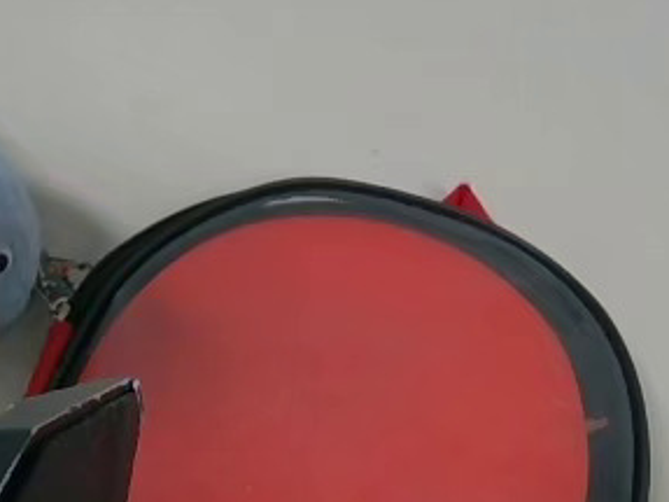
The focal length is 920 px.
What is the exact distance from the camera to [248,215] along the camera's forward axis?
300mm

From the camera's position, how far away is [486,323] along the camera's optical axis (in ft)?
0.950

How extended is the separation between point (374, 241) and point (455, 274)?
2.8cm

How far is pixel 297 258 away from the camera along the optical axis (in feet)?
0.960

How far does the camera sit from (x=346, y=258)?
0.967ft

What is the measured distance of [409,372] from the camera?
276 mm

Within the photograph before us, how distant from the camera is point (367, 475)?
10.06 inches

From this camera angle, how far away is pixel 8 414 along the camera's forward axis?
0.084 meters

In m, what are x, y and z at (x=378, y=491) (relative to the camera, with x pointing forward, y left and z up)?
(0.253, -0.012, -0.067)

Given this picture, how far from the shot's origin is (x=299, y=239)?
297 mm

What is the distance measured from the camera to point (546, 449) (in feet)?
0.875

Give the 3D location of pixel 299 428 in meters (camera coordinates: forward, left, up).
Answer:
(0.261, 0.010, -0.051)

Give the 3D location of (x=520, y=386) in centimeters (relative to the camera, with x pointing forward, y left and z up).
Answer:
(27.8, -5.7, -4.1)
